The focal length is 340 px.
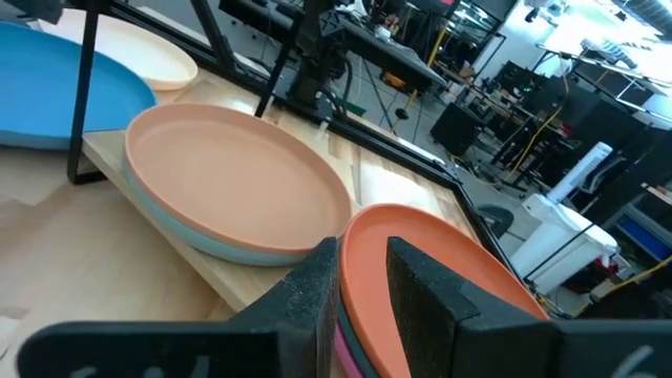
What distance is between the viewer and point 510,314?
61 millimetres

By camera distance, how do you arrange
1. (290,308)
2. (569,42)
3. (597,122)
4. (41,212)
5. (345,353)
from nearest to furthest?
(290,308)
(345,353)
(41,212)
(597,122)
(569,42)

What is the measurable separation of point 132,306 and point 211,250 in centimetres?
6.2

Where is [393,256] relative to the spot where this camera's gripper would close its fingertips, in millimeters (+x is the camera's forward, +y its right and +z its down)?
(-10, 7, 1)

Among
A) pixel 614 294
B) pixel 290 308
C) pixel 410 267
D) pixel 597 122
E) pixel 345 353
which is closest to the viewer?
pixel 290 308

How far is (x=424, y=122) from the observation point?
406.8 cm

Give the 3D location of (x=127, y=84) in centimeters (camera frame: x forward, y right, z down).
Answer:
(37.3, -22.9, -11.8)

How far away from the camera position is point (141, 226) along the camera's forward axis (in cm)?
26.4

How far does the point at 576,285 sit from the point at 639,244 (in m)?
1.14

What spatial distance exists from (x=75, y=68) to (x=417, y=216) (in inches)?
15.41

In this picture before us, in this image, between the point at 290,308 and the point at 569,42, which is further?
the point at 569,42

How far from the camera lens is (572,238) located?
6.829 feet

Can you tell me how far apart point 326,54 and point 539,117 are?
358.4 cm

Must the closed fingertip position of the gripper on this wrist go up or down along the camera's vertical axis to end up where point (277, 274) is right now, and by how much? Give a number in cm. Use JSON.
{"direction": "down", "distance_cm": 3.8}

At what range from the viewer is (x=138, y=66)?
0.44 m

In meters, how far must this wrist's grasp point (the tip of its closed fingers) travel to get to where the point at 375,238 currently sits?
0.15

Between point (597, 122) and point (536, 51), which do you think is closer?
point (597, 122)

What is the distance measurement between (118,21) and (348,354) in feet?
1.82

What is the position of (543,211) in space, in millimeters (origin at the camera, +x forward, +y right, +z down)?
(2886, 1781, 172)

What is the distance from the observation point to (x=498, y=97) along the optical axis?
4069 mm

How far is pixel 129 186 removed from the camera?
0.23 m

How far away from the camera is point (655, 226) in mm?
2941

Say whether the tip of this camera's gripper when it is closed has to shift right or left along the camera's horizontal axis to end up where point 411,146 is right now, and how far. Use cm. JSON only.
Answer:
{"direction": "right", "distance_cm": 16.4}

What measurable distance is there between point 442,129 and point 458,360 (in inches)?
152.87

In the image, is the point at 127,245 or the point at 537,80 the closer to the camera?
the point at 127,245

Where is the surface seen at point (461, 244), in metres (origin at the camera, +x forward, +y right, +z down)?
(0.312, 0.116, 0.048)

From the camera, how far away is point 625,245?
3102 mm
